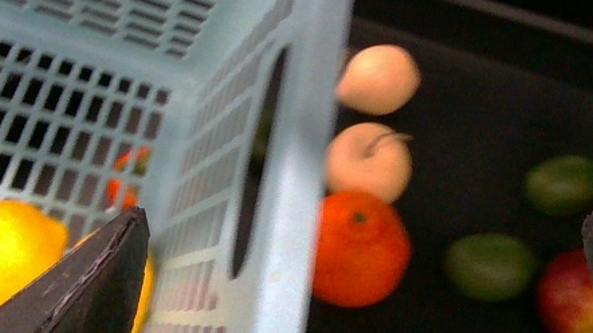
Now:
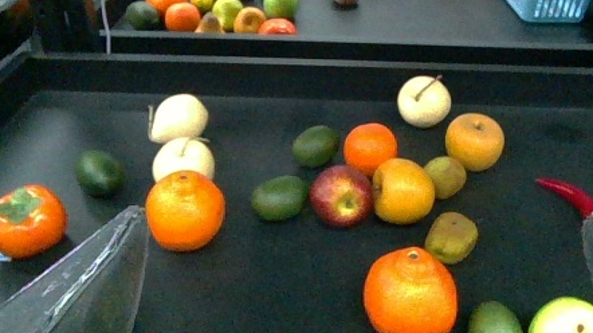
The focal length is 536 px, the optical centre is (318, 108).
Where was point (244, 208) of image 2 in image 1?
[436, 260]
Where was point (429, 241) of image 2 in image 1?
out of view
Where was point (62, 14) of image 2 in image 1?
out of view
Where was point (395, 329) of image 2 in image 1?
out of view
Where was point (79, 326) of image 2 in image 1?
on the gripper
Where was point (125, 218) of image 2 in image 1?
on the gripper
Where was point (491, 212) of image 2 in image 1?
out of view
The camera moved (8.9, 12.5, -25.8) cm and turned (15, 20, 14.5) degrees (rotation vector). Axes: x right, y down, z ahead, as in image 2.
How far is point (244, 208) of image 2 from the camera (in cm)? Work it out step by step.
In image 1: (436, 260)
Lens distortion: small
Without the rotation = (436, 260) rotated by (-15, -20, -14.5) degrees = (306, 406)
Parallax in y = 406 − 208 = 198 px
Pixels from centre = 406 − 108 = 298 px
Depth = (focal length × move down − pixels from centre × move ahead) ÷ parallax = (536 × 12.5 − 298 × (-25.8)) ÷ 198 = (6700 − (-7688.4)) ÷ 198 = 14388.4 ÷ 198 = 72.7 cm
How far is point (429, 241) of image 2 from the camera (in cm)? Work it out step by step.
In image 1: out of view, so can't triangulate
Depth ≈ 64.3 cm
